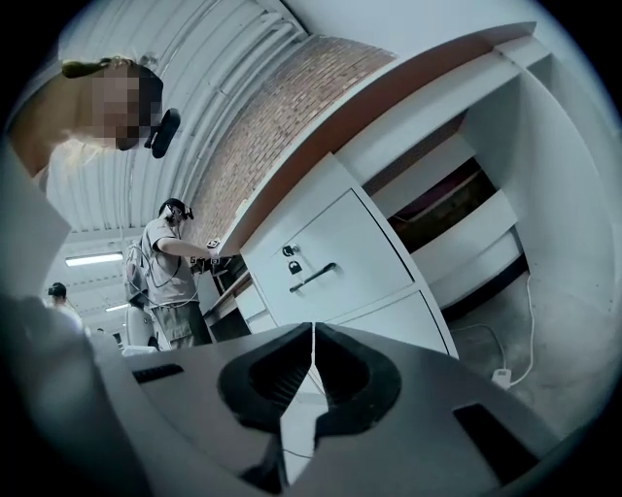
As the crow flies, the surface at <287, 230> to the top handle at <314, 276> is 4 inches.
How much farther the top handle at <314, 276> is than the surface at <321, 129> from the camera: 3 inches.
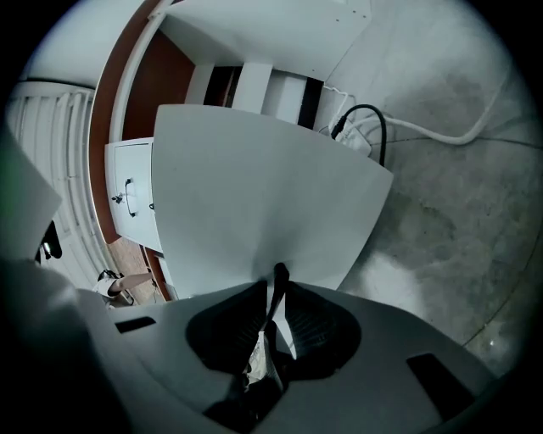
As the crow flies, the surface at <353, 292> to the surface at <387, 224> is 5 inches.
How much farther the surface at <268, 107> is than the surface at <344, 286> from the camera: 15 inches.
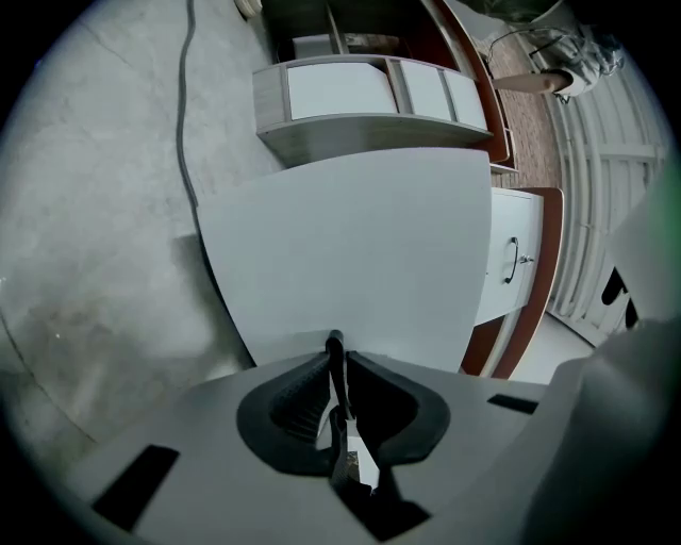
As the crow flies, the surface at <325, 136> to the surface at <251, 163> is 10 inches.
